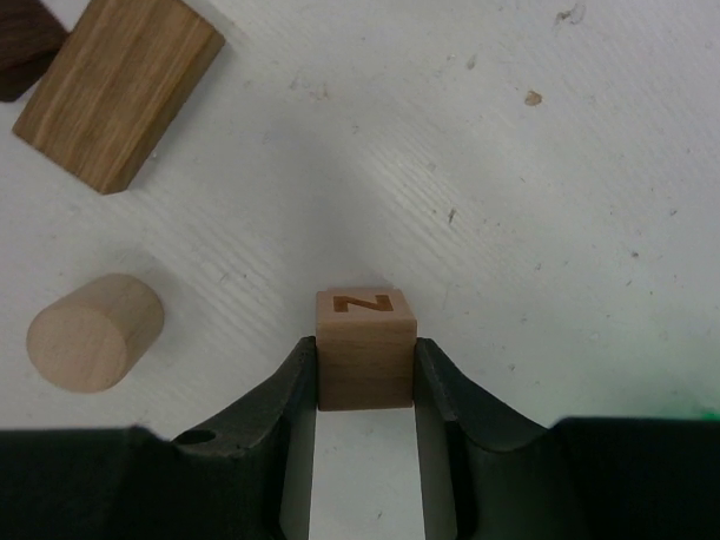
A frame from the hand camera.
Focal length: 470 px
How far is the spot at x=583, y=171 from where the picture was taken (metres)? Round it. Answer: The depth is 0.16 m.
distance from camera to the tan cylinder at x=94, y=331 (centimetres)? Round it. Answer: That's 13 cm.
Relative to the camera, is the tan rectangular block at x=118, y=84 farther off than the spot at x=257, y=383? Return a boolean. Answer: false
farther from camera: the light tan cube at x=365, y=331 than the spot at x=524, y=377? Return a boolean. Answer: false
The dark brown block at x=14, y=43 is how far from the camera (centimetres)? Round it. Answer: 13 cm, roughly.
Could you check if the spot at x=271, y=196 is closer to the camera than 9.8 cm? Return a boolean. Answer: false
